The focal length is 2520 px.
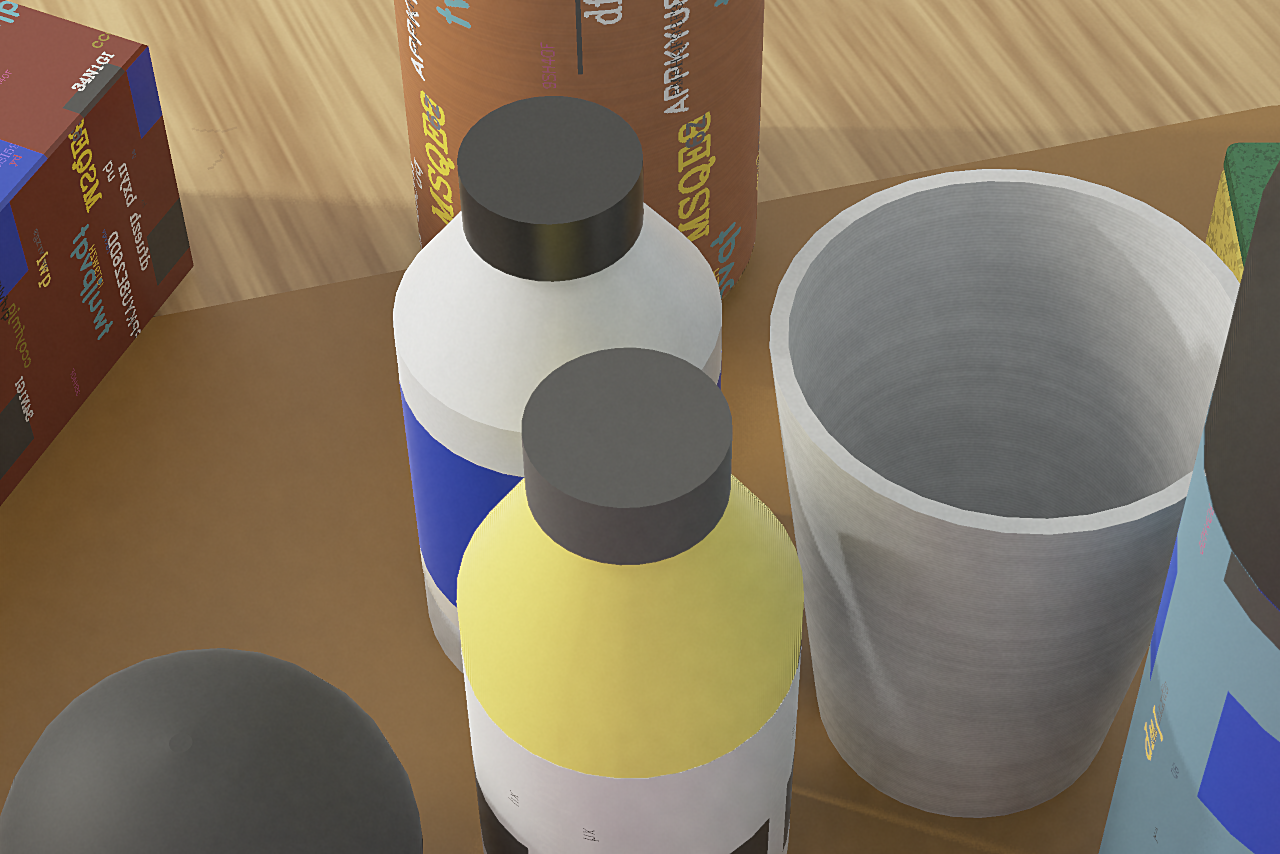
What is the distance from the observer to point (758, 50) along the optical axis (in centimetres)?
50.2

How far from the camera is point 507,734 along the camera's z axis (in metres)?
0.38

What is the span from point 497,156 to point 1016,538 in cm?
10.4

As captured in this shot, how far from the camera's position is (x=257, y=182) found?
22.43 inches

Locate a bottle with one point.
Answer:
(631, 627)

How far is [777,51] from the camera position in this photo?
59.7 centimetres

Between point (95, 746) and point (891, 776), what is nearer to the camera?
point (95, 746)

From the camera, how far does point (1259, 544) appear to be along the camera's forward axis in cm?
30.2

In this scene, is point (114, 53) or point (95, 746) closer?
point (95, 746)

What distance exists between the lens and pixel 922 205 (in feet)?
1.40

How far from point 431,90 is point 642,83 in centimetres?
4.5

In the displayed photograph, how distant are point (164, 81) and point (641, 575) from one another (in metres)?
0.28

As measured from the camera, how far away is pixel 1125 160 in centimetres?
57.1

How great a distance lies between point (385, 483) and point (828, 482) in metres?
0.14

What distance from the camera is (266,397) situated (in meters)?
0.53

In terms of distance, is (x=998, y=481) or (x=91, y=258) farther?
(x=91, y=258)

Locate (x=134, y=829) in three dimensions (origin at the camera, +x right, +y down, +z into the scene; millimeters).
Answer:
(-77, 61, 382)

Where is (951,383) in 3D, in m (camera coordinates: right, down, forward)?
(0.056, -0.008, 0.456)
